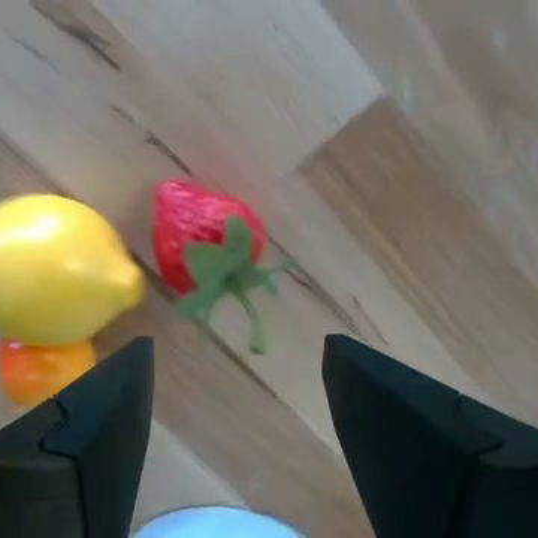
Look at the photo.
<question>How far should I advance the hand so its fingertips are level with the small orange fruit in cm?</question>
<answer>About 3.3 centimeters along the axis.</answer>
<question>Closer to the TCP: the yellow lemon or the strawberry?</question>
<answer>The strawberry is the nearer one.</answer>
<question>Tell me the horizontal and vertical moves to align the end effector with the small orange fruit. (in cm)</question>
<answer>Approximately 5.9 centimeters left and 2.5 centimeters down.</answer>
